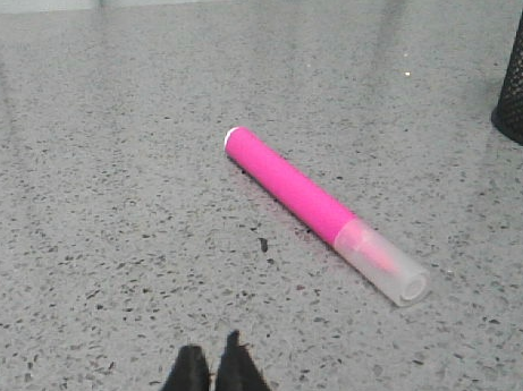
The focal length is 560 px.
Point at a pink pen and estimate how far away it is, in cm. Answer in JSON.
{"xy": [389, 269], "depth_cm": 19.3}
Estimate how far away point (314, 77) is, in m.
0.38
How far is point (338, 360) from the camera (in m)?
0.17
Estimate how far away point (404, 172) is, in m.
0.26
